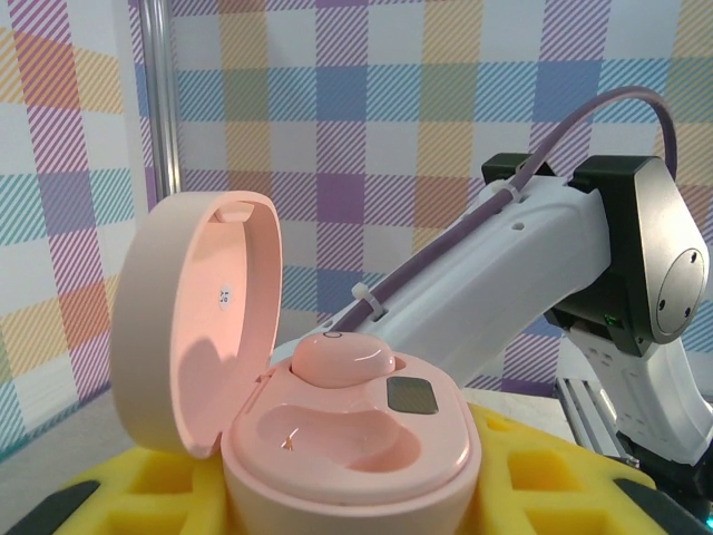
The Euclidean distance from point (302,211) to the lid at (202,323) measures 74.1 cm.
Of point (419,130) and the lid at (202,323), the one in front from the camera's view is the lid at (202,323).
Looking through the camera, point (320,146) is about 76.9 cm away.
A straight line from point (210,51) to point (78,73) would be 22.3 cm long.
